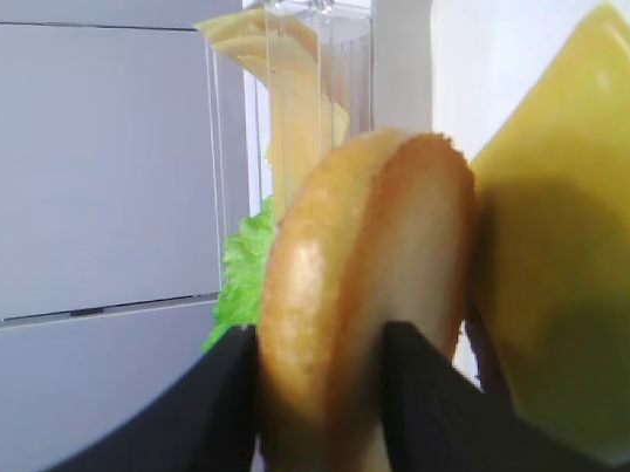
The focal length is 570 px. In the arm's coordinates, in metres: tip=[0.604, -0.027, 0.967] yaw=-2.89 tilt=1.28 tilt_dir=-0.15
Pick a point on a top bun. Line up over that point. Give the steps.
Top bun: at (360, 340)
Spot straight below the gripper: (542, 369)
Error right in the picture ~ 0.015 m, ignoring height (the point only appears left of the landing spot because of the viewpoint)
Error up in the picture ~ 0.012 m
Picture right, in the arm's axes = (cos(yaw), sin(yaw)) = (cos(-2.89), sin(-2.89)) = (-0.969, -0.249)
Picture up, in the arm's axes = (-sin(yaw), cos(yaw)) = (0.249, -0.969)
Move = error right * picture right + error up * picture up = 0.015 * (-0.969, -0.249) + 0.012 * (0.249, -0.969) = (-0.012, -0.015) m
Goal = tip + move = (0.604, -0.027) + (-0.012, -0.015) = (0.592, -0.042) m
Length of the move = sqrt((-0.012)**2 + (-0.015)**2) = 0.019 m
Lined up before moving (within 0.02 m)? 0.019 < 0.02, so yes
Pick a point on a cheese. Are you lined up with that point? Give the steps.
Cheese: at (576, 317)
Spot straight below the gripper: (542, 369)
Error right in the picture ~ 0.012 m
Error up in the picture ~ 0.014 m
Picture right, in the arm's axes = (cos(yaw), sin(yaw)) = (cos(-2.89), sin(-2.89)) = (-0.969, -0.249)
Picture up, in the arm's axes = (-sin(yaw), cos(yaw)) = (0.249, -0.969)
Move = error right * picture right + error up * picture up = 0.012 * (-0.969, -0.249) + 0.014 * (0.249, -0.969) = (-0.008, -0.017) m
Goal = tip + move = (0.604, -0.027) + (-0.008, -0.017) = (0.596, -0.044) m
Length of the move = sqrt((-0.008)**2 + (-0.017)**2) = 0.019 m
Lined up (within 0.02 m)? 0.019 < 0.02, so yes
